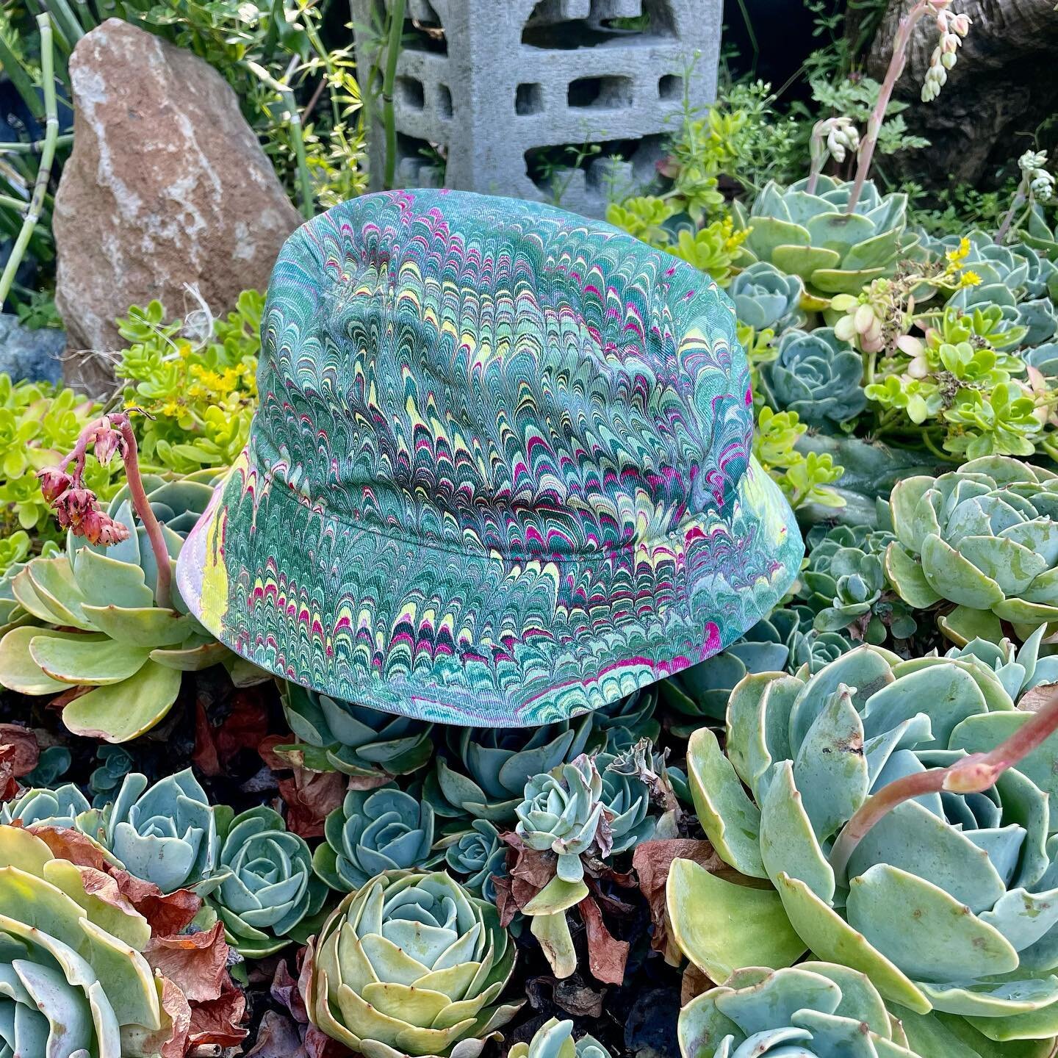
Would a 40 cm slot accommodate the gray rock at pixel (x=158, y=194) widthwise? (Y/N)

Y.

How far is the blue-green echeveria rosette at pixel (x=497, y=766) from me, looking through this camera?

About 71.3 cm.

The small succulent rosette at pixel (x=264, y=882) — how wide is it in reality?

About 7.0 cm.

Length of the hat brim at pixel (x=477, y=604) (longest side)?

About 26.7 cm.

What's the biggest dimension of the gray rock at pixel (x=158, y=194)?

About 26.7 cm.

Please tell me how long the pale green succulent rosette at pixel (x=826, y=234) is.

About 12.7 cm.

